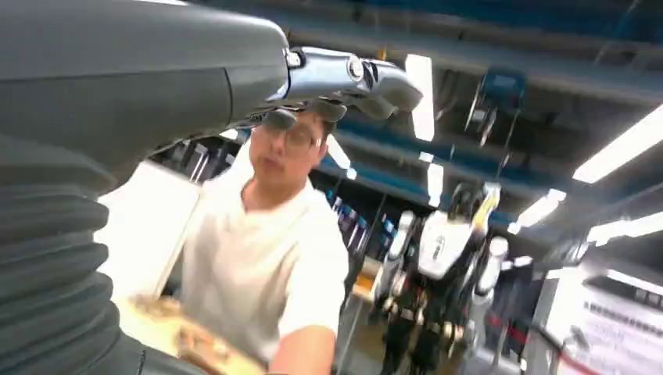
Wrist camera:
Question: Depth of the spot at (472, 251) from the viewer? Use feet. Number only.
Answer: 6.5

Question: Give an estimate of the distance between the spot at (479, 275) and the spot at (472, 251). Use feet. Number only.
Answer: 0.5

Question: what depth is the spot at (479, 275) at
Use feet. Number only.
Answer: 6.1

